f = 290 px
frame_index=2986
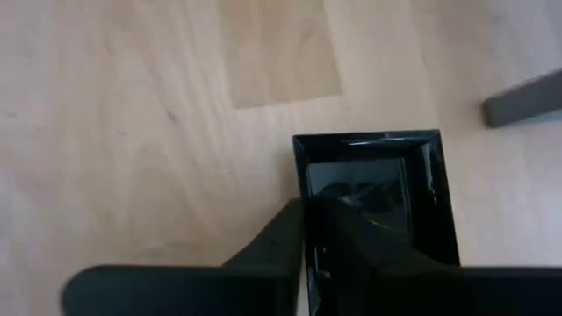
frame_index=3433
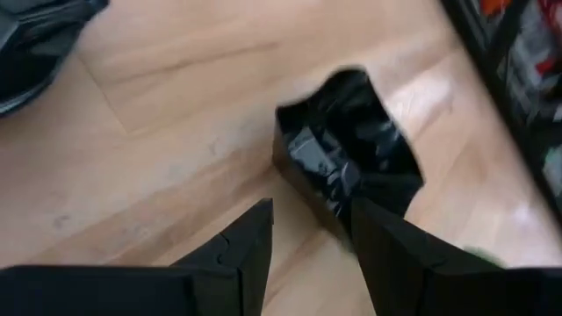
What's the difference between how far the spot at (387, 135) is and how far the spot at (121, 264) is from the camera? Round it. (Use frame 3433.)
5 cm

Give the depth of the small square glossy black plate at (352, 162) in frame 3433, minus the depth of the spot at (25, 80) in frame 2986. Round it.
5 cm

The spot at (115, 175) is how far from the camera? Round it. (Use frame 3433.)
12 cm

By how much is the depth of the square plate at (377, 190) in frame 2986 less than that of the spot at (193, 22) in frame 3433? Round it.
5 cm

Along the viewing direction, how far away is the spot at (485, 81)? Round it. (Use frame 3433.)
41 cm

